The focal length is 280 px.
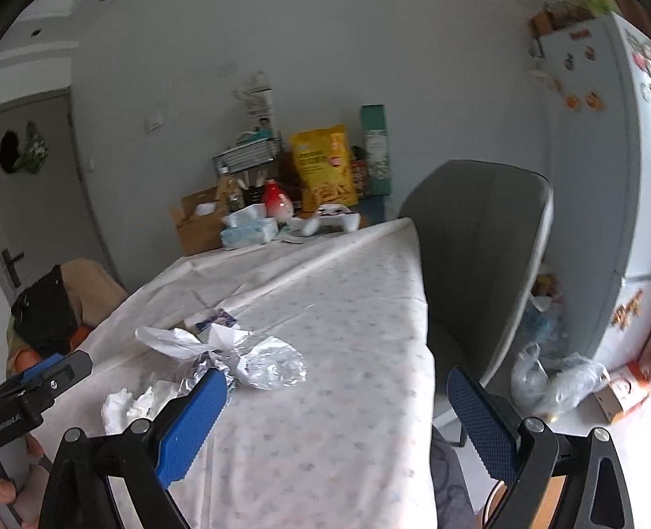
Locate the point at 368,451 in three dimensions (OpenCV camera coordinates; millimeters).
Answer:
(36, 160, 200)

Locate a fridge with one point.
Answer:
(631, 159)

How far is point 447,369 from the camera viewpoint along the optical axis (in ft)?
1.927

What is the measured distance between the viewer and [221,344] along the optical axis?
357 millimetres

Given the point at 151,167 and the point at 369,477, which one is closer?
the point at 369,477

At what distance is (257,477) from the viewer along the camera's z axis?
188mm

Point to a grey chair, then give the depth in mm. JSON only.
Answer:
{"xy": [481, 250], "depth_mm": 576}

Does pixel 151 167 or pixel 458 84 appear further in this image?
pixel 151 167

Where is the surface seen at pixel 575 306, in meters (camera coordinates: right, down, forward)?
(0.981, 0.141, 0.760)

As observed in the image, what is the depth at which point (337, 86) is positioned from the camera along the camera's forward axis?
0.937m

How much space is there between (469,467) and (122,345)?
1.045 metres

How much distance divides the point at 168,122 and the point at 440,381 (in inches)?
60.70

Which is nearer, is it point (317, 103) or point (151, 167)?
point (317, 103)

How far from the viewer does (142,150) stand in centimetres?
118.5

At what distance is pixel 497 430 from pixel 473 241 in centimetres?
63.3

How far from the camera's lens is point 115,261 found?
1.566 metres

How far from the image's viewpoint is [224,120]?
1068 millimetres

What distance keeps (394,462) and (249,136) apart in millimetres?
1129

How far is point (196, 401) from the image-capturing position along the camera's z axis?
81mm
